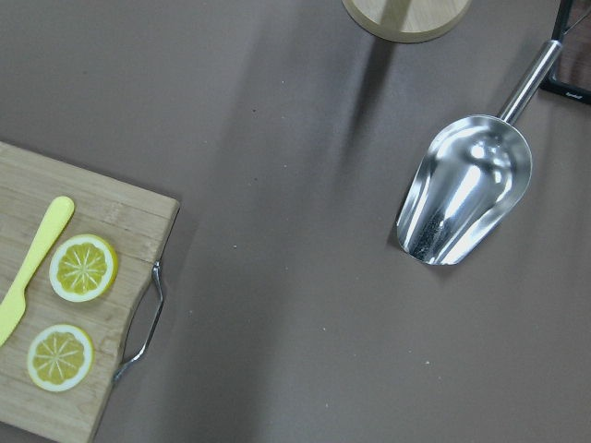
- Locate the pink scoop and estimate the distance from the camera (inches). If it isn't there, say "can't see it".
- can't see it
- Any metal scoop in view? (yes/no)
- Yes.
